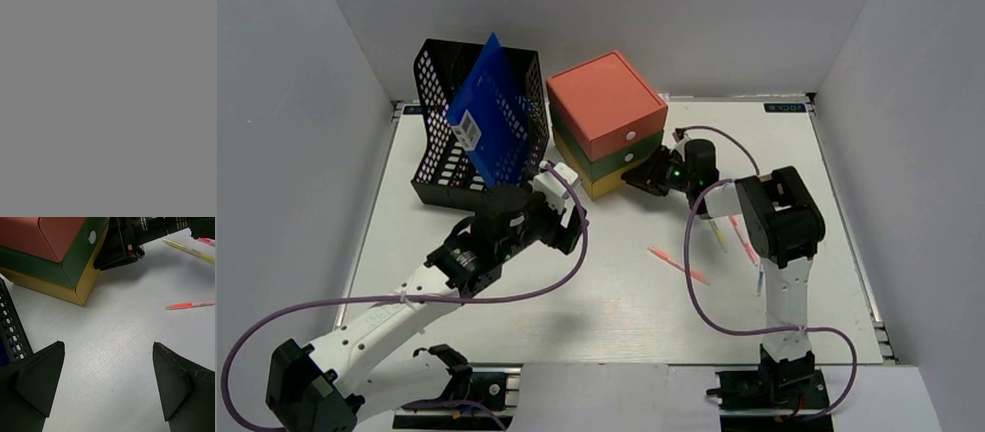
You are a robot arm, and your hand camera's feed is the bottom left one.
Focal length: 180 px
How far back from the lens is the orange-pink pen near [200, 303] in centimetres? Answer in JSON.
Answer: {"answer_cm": 36.6}
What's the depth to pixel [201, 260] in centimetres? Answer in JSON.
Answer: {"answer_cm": 40.5}
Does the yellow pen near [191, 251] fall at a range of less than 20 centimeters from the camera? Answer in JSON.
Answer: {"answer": false}
